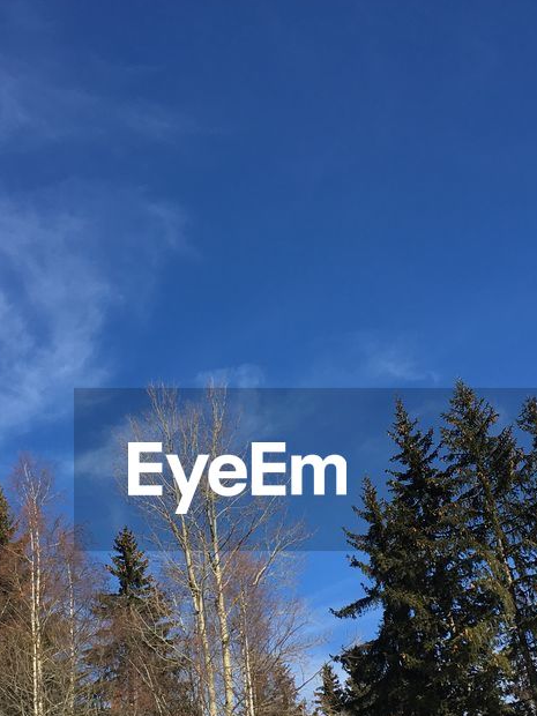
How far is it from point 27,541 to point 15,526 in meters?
3.21

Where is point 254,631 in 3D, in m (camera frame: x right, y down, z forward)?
(-0.32, 6.48, 18.40)

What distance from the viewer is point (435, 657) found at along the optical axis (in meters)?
19.5

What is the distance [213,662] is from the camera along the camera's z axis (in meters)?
17.2

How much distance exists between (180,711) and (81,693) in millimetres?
3073

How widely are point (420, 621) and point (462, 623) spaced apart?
1.03 m

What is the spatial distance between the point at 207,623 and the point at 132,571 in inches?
577

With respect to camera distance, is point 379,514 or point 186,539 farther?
point 379,514

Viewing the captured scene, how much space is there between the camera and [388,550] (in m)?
21.9

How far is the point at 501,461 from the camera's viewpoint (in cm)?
2048

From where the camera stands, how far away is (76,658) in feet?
66.6

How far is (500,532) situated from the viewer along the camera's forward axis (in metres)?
19.5

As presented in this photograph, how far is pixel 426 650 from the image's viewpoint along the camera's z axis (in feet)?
63.2

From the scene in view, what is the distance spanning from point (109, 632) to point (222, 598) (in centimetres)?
700

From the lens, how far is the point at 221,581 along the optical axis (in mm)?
17746

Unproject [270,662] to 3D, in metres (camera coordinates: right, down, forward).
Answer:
(0.06, 7.16, 18.19)

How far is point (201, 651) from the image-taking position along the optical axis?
56.3 feet

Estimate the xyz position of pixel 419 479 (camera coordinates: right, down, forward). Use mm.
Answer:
(4105, 3414, 21974)

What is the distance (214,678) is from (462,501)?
25.4 ft
